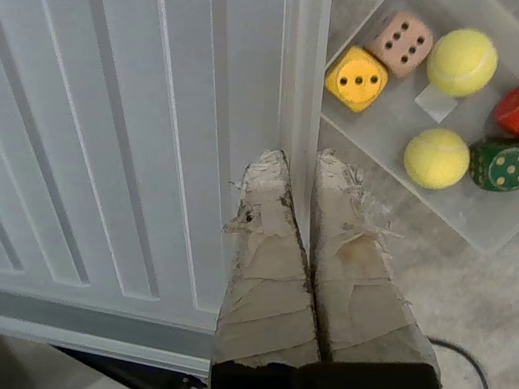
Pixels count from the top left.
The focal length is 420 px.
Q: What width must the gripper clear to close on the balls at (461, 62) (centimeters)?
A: Around 6.1 cm
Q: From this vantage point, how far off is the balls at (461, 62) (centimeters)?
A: Around 38.8 cm
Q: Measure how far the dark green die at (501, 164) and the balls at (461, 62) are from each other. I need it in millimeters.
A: Around 114 mm
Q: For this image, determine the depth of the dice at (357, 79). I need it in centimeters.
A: Around 40.9 cm
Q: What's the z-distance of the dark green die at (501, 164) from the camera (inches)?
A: Around 16.6 in
